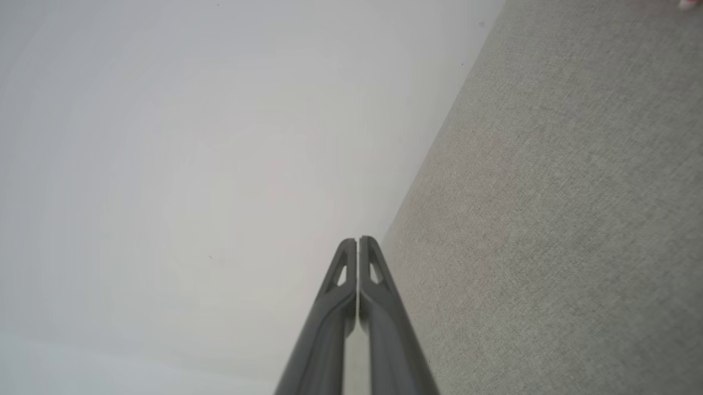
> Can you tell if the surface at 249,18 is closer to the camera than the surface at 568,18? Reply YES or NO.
NO
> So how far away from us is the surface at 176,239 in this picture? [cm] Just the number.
65.8
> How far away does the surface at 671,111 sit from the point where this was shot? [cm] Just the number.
13.1
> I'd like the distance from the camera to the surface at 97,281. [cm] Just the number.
67.4
